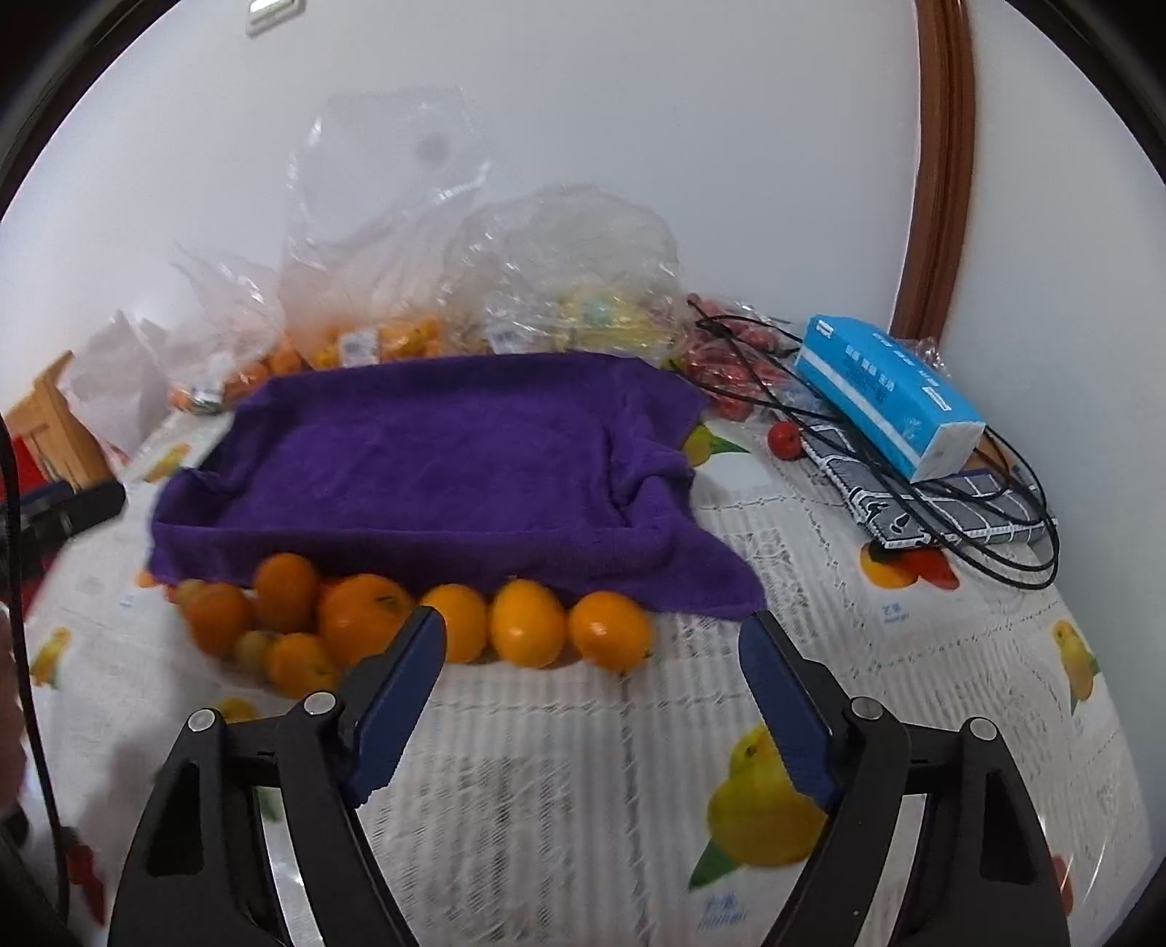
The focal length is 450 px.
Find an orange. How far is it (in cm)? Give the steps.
Location: (528, 619)
Edges: (490, 623), (566, 623)
Apparent size = 566 - 490 = 76 px
True size ≈ 3.2 cm
Distance = focal length × true size / apparent size = 450 × 3.2 / 76 = 18.9 cm
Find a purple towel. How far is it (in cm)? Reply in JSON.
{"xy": [479, 471], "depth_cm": 27.9}
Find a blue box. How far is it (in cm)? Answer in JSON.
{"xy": [912, 416], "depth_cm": 24.5}
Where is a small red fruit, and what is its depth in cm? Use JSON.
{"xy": [783, 438], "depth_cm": 29.4}
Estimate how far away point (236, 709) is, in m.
0.147
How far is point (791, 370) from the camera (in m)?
0.357
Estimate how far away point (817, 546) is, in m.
0.233
